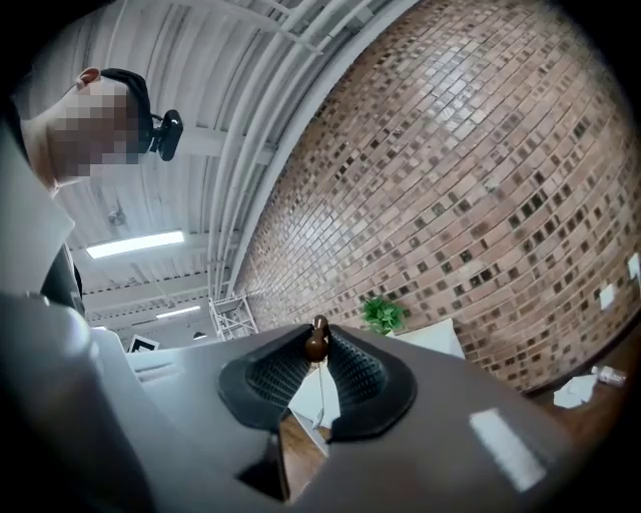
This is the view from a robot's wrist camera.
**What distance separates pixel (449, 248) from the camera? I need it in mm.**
~554mm

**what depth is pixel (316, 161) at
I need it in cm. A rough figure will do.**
~102cm

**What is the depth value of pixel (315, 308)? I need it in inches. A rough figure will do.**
~49in

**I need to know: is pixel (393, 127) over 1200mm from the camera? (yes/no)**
no

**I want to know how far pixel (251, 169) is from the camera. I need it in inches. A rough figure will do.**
~52in

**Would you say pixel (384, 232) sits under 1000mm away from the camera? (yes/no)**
yes

